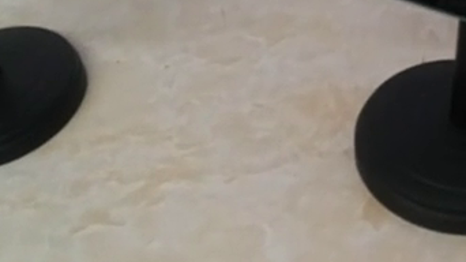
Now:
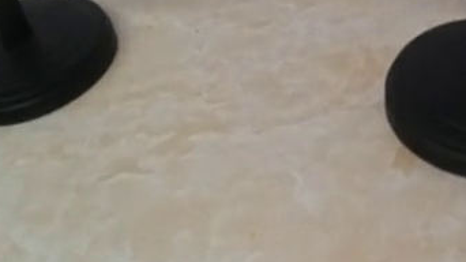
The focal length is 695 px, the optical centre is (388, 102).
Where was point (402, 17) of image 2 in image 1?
[372, 53]
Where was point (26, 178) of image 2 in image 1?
[0, 228]
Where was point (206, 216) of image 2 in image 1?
out of view
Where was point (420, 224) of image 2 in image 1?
out of view
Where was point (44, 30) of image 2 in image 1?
[13, 69]
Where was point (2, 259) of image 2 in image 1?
out of view
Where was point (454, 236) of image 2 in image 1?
out of view
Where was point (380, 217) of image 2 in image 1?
out of view
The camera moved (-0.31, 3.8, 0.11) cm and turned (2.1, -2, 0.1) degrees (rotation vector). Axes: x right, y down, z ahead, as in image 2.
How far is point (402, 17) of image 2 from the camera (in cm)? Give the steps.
Match in image 1: (372, 53)
Lens distortion: small
Without the rotation = (372, 53) rotated by (-2.1, 2, -0.1) degrees = (396, 79)
Shift in y = 79 - 17 = 62 px
Pixels from centre = 79 - 102 = -23 px
Depth = (focal length * move down - pixels from centre * move ahead) / shift = (695 * 3.8 - (-23) * 0.11) / 62 = (2641 - (-2.53)) / 62 = 2643.53 / 62 = 42.6 cm
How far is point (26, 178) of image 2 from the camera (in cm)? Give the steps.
Match in image 1: (0, 228)
Lens distortion: too large to triangulate
Estimated depth ~ 32.4 cm
